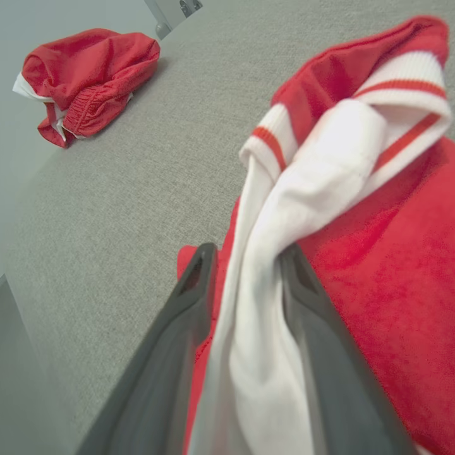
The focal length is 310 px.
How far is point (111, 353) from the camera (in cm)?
16.7
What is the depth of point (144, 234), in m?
0.20
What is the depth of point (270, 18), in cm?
27.6
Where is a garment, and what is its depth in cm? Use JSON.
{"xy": [84, 70], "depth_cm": 31.2}
